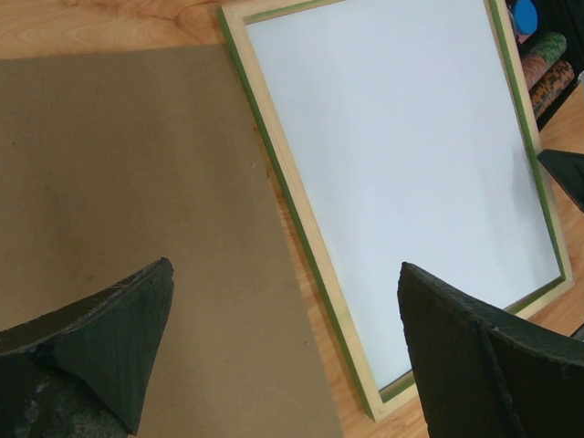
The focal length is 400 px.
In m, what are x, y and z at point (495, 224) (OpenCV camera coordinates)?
(0.247, 0.007, 0.479)

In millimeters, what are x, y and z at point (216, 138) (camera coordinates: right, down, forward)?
(-67, -72, 350)

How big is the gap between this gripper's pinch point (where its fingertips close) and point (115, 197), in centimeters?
20.8

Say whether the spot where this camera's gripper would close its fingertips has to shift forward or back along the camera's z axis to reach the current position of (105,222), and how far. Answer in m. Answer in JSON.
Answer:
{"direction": "forward", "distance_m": 0.150}

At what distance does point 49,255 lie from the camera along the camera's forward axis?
279mm

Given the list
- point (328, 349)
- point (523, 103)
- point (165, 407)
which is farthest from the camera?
point (523, 103)

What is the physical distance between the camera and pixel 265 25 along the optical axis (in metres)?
0.366

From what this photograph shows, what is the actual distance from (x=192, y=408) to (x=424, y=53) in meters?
0.421

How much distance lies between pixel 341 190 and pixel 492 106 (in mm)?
226

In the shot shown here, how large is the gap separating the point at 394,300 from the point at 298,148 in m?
0.195

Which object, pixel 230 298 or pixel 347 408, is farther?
pixel 347 408

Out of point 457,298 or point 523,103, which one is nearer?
point 457,298

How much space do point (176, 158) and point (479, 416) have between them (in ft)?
0.973

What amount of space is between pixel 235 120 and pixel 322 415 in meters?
0.294

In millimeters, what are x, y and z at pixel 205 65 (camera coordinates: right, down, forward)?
(-77, -137, 350)

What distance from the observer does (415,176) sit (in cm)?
43.4

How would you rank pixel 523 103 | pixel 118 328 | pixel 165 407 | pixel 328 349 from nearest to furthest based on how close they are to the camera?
1. pixel 118 328
2. pixel 165 407
3. pixel 328 349
4. pixel 523 103

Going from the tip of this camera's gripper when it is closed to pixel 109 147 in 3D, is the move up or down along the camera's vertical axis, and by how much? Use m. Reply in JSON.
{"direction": "up", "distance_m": 0.075}

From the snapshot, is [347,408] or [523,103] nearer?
[347,408]

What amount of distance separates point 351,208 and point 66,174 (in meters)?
0.258

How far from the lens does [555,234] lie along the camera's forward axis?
1.675 ft

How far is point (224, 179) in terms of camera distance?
1.150 feet

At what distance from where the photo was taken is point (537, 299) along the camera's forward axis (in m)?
0.504

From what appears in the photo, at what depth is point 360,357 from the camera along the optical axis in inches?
15.85

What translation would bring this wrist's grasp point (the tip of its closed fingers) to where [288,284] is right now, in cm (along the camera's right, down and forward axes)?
(0.0, 4.3, 22.5)

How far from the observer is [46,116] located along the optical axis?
0.286 meters

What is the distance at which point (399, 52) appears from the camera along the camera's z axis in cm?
42.1
